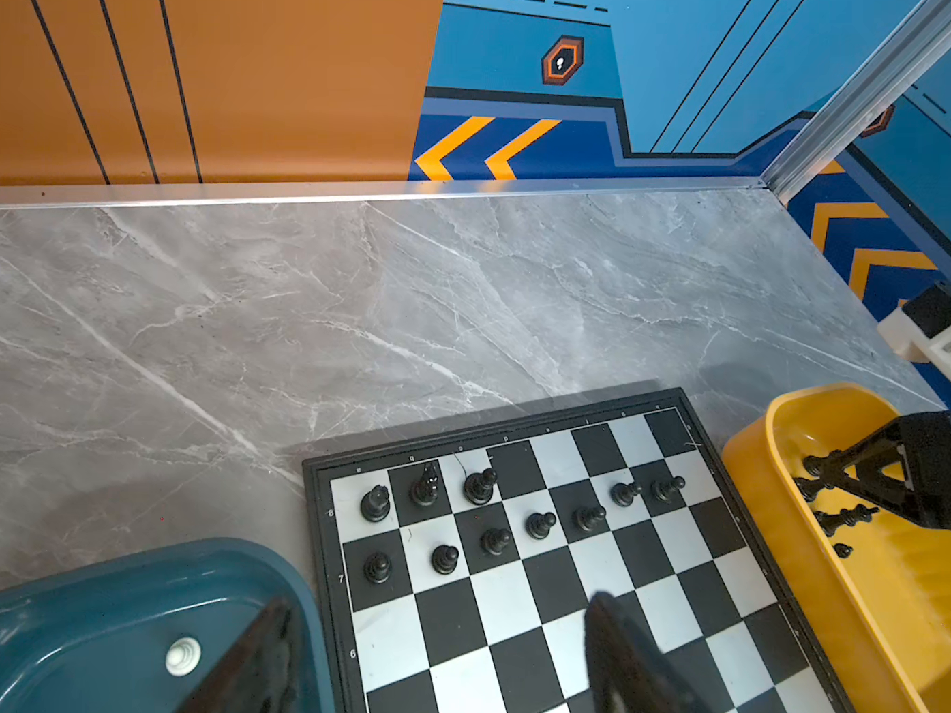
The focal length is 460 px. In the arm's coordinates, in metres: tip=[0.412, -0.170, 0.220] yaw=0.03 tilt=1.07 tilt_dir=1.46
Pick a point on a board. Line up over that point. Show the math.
Board: pixel (457, 660)
Where the gripper would land: (351, 661)
Offset right in the image ≈ 0.058 m
Offset up in the image ≈ -0.001 m
Image right, in the arm's axes = (cos(yaw), sin(yaw)) = (cos(0.03), sin(0.03)) = (1.000, 0.030)
Image up, in the arm's axes = (-sin(yaw), cos(yaw)) = (-0.030, 1.000)
Move = offset right × image right + offset up × image up = 0.058 × (1.000, 0.030) + (-0.001) × (-0.030, 1.000) = (0.058, 0.001) m
Target = tip + move = (0.412, -0.170) + (0.058, 0.001) = (0.470, -0.169) m
Distance to move = √(0.058² + 0.001²) = 0.058 m
Lined up before moving (within 0.02 m)? 0.058 ≥ 0.02, so no
